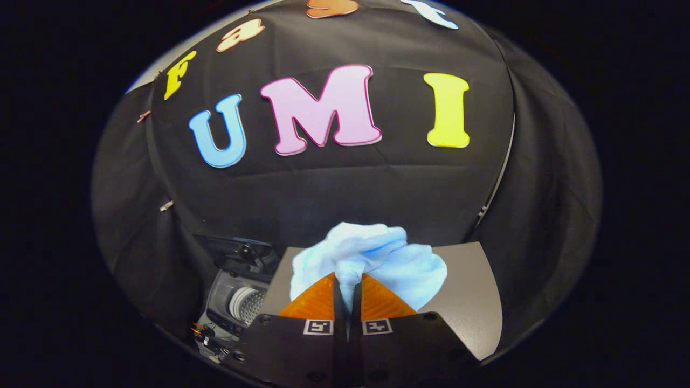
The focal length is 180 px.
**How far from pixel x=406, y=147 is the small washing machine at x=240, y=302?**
around 84.7 cm

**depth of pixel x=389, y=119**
around 45.2 cm

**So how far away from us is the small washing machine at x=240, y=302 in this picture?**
around 45.2 cm

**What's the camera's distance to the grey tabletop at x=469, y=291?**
around 19.3 cm

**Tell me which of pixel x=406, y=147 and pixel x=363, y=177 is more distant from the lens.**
pixel x=363, y=177

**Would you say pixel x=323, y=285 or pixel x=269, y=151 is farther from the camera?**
pixel x=269, y=151

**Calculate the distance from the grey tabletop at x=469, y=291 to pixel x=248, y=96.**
around 80.2 cm

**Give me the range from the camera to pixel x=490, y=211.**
around 56.8 cm

